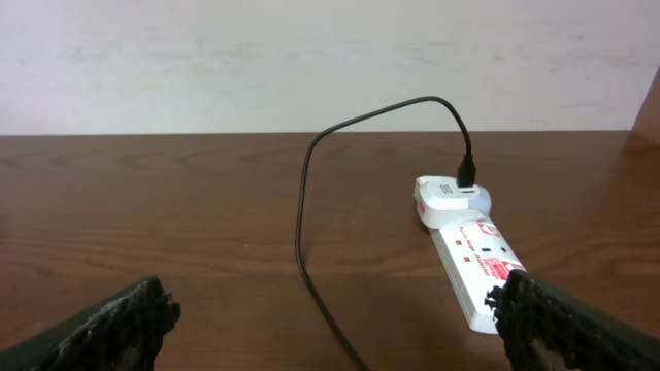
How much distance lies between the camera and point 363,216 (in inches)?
15.29

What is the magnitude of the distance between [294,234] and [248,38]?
0.347 meters

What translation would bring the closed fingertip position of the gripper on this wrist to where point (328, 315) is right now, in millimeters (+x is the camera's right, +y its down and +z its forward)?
(1, 74, 181)

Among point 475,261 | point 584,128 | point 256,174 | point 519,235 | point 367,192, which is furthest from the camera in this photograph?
point 584,128

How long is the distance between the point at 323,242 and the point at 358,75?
329 millimetres

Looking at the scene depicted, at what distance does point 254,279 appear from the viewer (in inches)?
12.27

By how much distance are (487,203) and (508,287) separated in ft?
0.889

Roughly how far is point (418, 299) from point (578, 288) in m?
0.152

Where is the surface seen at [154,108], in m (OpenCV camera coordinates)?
(-0.308, -0.134, 0.593)

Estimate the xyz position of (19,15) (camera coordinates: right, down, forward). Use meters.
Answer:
(-0.479, -0.261, 0.518)

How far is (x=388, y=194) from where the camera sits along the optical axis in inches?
16.79

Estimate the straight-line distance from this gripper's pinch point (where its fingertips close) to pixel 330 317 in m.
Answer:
0.194

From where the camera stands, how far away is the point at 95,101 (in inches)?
23.04

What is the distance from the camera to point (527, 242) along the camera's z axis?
35.7 centimetres

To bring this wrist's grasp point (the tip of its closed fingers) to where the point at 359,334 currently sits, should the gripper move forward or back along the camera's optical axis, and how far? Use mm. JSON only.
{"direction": "forward", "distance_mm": 167}

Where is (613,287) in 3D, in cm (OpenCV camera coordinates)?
(26.2, 9.5, 30.3)

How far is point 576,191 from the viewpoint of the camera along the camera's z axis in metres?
0.440

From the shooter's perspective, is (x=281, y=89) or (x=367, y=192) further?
(x=281, y=89)

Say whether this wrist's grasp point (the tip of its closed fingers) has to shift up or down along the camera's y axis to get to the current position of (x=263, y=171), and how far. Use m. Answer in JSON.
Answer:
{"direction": "up", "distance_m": 0.052}

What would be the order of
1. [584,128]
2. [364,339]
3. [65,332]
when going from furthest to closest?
[584,128], [364,339], [65,332]

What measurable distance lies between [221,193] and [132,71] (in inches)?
11.88

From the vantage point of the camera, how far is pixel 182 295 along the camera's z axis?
0.299 meters

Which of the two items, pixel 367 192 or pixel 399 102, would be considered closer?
pixel 367 192

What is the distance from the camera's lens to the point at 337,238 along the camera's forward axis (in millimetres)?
358

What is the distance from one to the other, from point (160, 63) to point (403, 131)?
43.1 centimetres

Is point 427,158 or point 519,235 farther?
point 427,158

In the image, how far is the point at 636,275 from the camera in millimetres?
316
